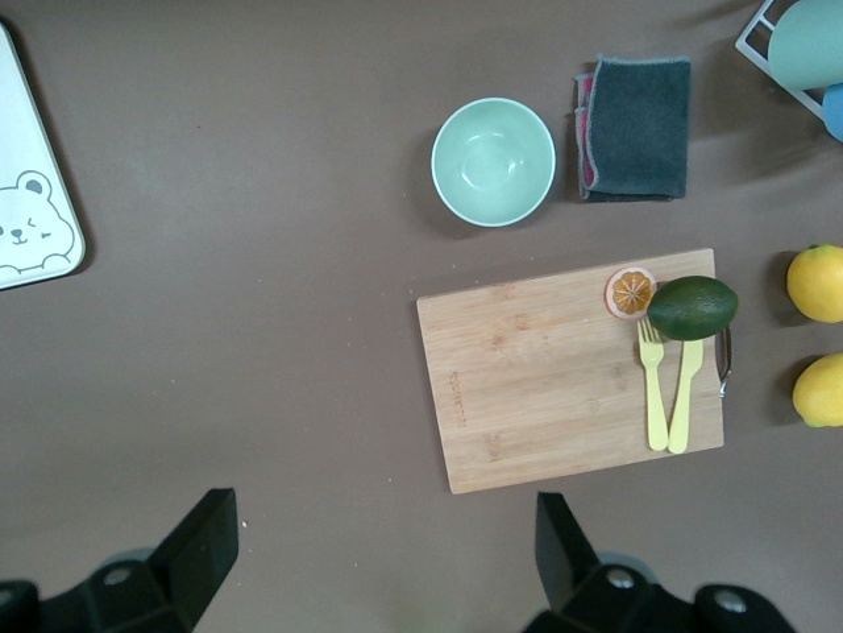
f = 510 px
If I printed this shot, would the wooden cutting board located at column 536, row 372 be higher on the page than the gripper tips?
Yes.
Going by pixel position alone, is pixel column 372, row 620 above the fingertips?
No.
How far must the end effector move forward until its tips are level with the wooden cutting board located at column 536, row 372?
16.0 in.
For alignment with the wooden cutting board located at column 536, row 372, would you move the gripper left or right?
Right.
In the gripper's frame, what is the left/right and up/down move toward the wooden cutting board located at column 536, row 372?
Right: 5.5 in / down: 1.9 in.
